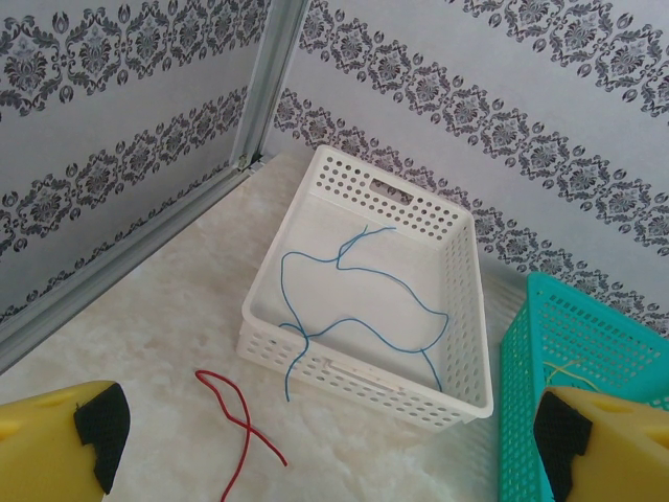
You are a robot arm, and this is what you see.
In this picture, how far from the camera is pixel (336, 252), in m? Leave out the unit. 0.572
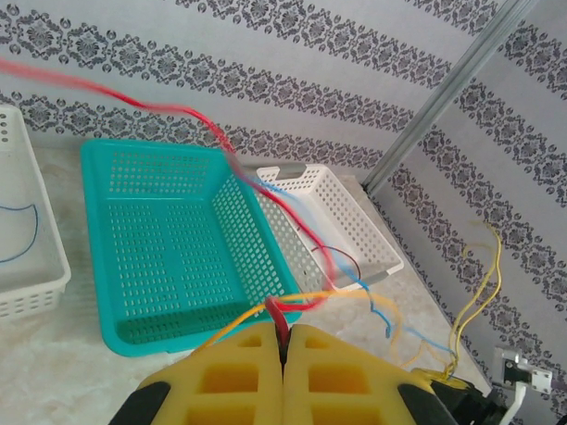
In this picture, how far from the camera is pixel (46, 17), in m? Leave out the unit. 0.493
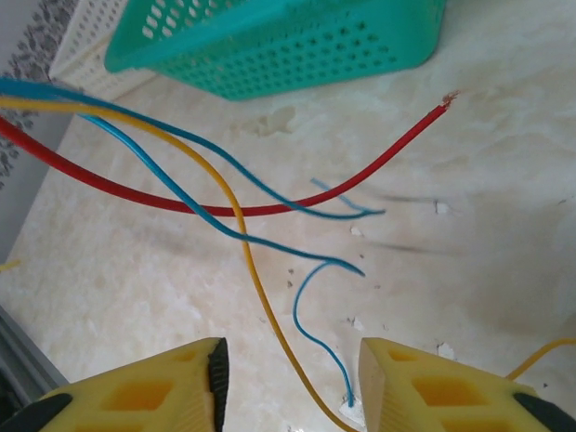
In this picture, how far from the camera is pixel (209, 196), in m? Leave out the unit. 0.321
